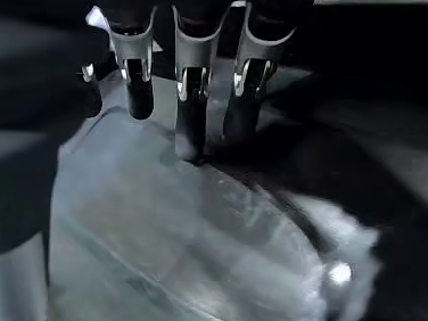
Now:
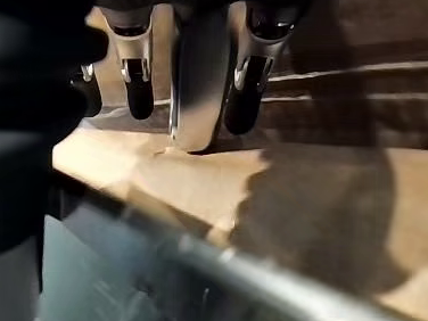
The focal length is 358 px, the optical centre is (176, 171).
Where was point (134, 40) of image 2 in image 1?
on the gripper
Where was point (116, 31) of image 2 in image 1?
on the gripper
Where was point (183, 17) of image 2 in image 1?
on the gripper
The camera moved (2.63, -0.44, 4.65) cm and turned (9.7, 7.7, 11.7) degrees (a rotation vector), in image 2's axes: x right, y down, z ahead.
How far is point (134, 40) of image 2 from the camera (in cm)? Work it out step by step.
Match in image 1: it moves with the camera, so can't triangulate
Depth by eye ≈ 12.9 cm
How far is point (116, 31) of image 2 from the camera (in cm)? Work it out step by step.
Match in image 1: it moves with the camera, so can't triangulate
Depth by eye ≈ 12.5 cm
